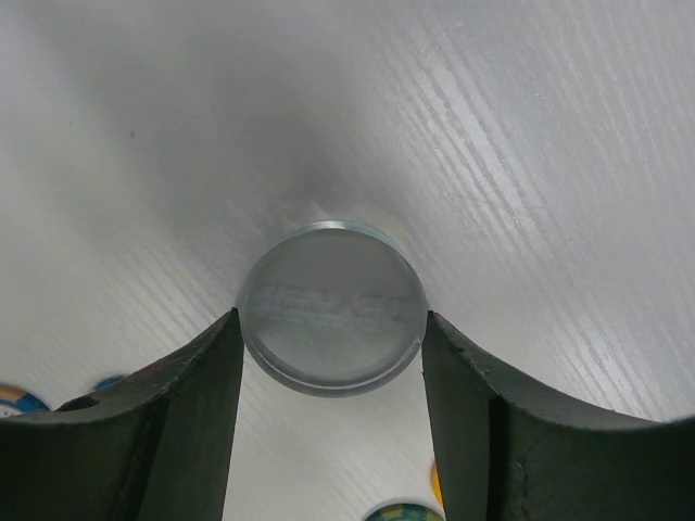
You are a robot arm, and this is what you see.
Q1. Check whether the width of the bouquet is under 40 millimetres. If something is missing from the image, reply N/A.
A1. N/A

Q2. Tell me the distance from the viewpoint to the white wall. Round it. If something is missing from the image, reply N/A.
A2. N/A

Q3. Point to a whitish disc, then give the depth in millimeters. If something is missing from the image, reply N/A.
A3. (331, 291), 141 millimetres

